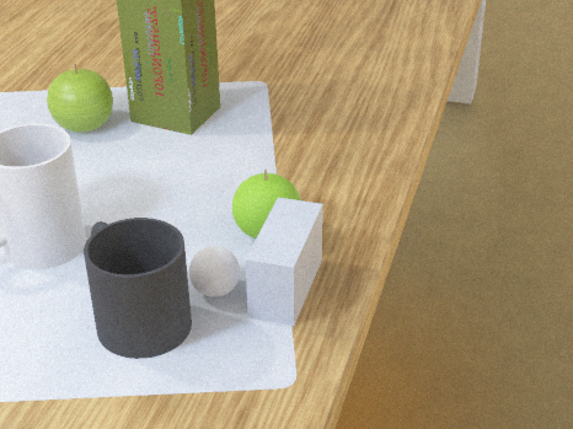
nearer the camera? the mug near (144,299) or the point at (478,132)

mug near (144,299)

Which is the closer of the two, the ball near (214,271) or the point at (95,95)?

ball near (214,271)

If I'm looking through this camera, how far away is the block near (284,261) (centimetres)? Just the number.

76

From where this photo was taken, how far away is the point at (135,95) (centimetres)? Just the number.

105

Depth of the point at (97,107) from the viewer (centimetres)? Just the number.

102

From where this photo was taken, how far away is the point at (162,304) (centimetres)? Just the number.

74

Check whether the distance from the camera to the point at (51,92) exceeds 62 centimetres.

Yes

Find the real distance, not the image one, between the ball near (214,271) and the block near (284,261). Use centimetres. Just the number.

6

